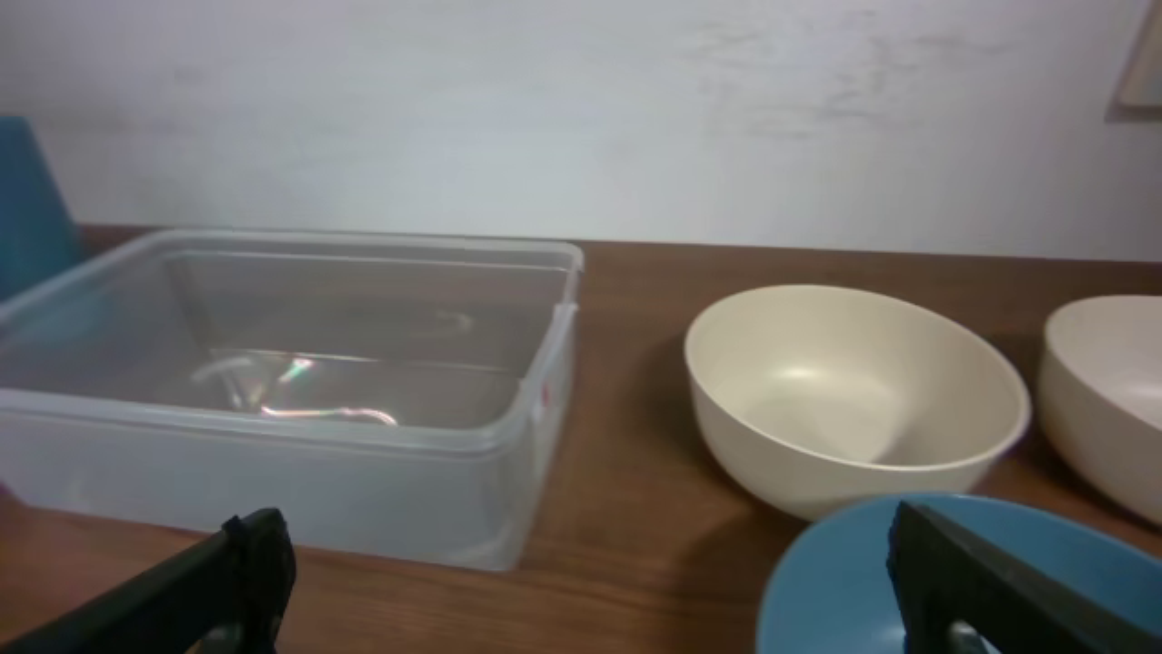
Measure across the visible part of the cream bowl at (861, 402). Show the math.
Actual size ≈ 16.0 cm
Edge pixels: (698, 420), (1007, 363)
Apparent size = √((1007 - 698)² + (420 - 363)²) = 314 px
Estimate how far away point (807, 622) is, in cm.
22.7
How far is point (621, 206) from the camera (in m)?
0.614
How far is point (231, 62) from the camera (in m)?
0.608
